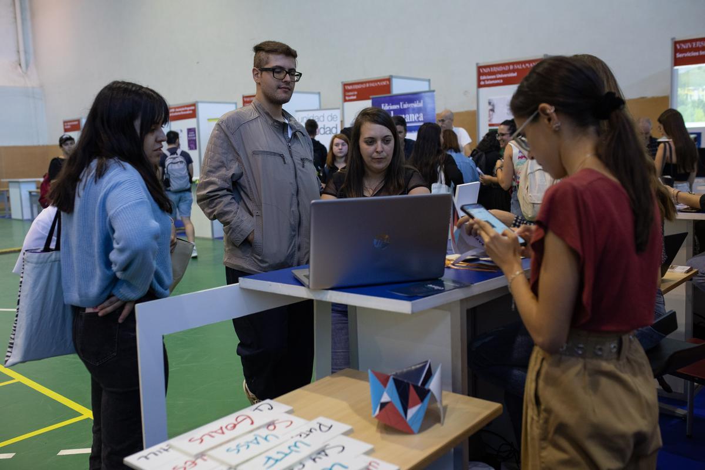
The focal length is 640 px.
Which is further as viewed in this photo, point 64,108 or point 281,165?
point 64,108

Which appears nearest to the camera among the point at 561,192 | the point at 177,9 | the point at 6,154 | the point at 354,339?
the point at 561,192

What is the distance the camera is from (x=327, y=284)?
1.62 metres

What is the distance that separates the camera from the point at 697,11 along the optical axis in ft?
24.9

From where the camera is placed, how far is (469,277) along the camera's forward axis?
1.76m

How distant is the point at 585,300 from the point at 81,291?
50.5 inches

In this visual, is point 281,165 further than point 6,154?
No

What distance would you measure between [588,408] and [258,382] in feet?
4.96

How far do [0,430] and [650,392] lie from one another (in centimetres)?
287

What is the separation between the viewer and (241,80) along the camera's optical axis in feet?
39.6

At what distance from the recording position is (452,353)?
66.1 inches

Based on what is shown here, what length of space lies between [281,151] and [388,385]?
1.31 meters

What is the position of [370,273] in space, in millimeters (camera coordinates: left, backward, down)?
(-46, -1648, 99)

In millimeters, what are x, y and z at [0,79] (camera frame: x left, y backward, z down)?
(9052, -16500, -4015)

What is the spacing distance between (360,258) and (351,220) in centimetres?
11

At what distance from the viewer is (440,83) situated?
31.8ft

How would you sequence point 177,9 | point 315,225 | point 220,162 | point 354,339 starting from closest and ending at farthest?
point 315,225 < point 354,339 < point 220,162 < point 177,9

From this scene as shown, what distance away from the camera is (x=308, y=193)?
2.54 metres

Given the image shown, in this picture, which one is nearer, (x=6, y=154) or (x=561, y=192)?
(x=561, y=192)

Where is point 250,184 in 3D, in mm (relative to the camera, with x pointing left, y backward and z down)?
(391, -2461, -193)

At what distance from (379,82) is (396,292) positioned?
22.5 ft

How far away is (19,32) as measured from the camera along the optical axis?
1675cm

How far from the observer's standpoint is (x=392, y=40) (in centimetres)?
1008
